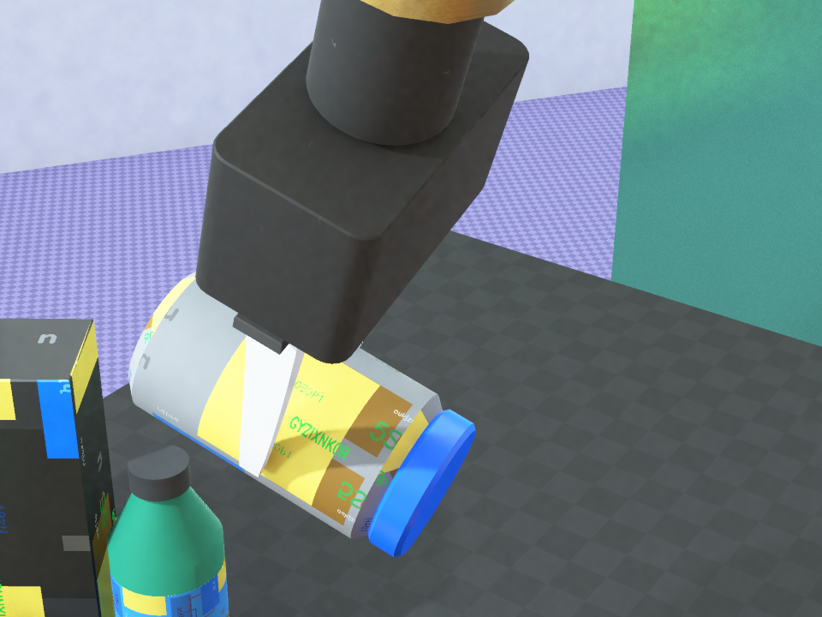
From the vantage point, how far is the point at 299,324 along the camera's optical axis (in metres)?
0.46

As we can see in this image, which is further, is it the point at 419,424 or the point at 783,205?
the point at 783,205

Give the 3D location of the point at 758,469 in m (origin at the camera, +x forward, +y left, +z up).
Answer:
(0.979, -0.229, -0.106)

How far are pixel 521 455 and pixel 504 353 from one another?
0.434 feet

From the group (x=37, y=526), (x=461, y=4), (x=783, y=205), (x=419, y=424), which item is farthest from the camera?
(x=783, y=205)

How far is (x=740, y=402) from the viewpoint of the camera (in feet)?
3.45

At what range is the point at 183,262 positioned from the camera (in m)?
2.96

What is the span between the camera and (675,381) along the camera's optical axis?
1.07m

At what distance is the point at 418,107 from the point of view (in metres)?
0.43

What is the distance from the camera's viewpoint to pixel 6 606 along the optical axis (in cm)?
75.1

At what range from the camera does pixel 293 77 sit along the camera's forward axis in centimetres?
45.3

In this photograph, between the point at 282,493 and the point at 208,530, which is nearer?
the point at 282,493

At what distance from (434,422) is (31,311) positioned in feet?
7.64

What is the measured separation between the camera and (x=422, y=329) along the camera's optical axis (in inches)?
44.77

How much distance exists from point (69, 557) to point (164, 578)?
5.1 centimetres

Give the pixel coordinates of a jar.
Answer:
(330, 430)

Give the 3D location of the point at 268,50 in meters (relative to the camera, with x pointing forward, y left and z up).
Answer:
(3.427, 0.329, 0.595)

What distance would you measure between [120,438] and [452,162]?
0.60 meters
